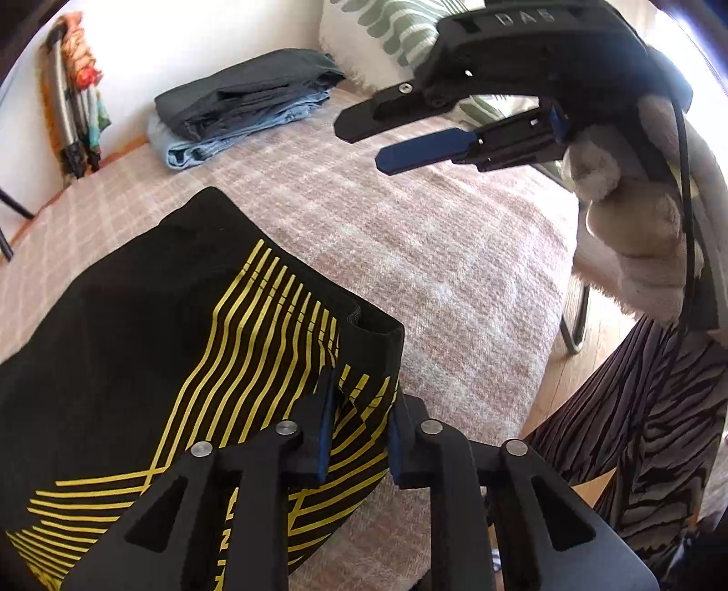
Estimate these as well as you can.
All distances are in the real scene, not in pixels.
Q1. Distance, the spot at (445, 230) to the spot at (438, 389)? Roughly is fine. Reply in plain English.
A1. Straight line: 126 mm.

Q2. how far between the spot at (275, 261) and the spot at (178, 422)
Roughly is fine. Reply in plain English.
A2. It comes to 95 mm.

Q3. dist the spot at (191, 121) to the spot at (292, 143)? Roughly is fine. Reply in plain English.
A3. Straight line: 118 mm.

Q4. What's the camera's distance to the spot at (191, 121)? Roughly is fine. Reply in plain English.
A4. Roughly 202 mm from the viewpoint.

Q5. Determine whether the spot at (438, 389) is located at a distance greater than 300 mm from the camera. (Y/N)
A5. N.

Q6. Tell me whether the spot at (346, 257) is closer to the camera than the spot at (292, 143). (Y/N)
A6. Y.

